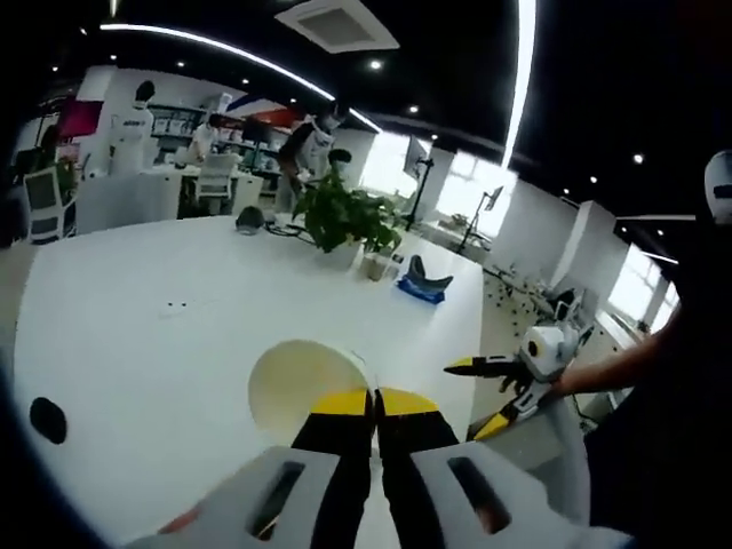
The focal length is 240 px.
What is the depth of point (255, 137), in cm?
330.7
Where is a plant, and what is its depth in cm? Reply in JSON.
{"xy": [341, 216], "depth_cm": 73.2}
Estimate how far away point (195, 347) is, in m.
0.329
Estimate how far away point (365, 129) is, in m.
5.575
